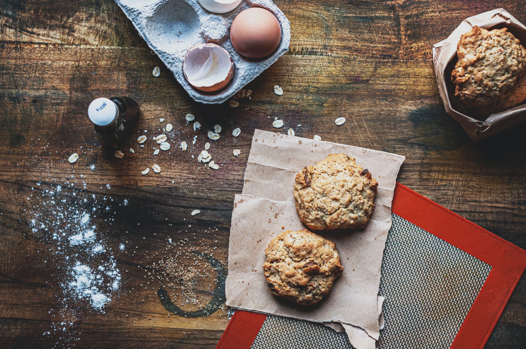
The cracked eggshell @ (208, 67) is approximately 1.8 inches in width.
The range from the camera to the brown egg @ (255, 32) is 12.2 inches.
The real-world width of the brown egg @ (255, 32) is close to 1.7 inches.
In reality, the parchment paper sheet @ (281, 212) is 6.1 inches wide.
